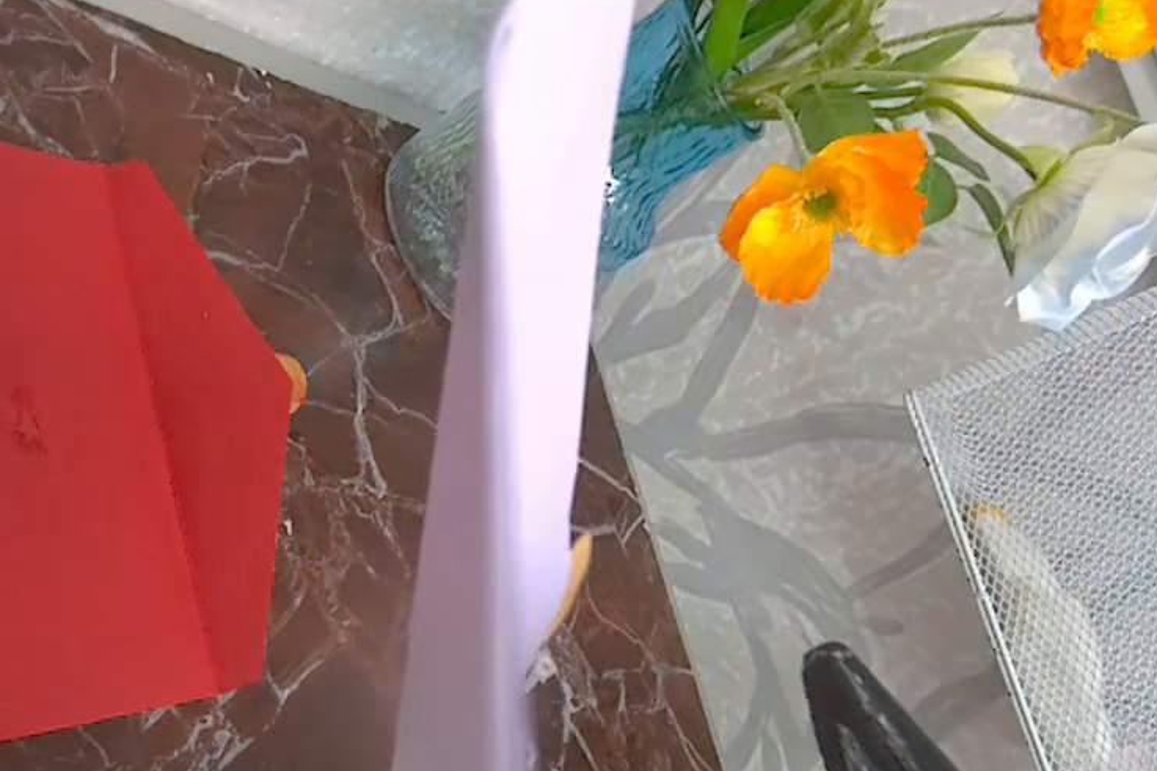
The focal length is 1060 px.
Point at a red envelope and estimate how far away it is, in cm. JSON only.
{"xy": [63, 431], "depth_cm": 40.6}
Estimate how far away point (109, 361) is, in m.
0.434
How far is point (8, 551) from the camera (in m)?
0.373
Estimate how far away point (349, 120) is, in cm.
62.4
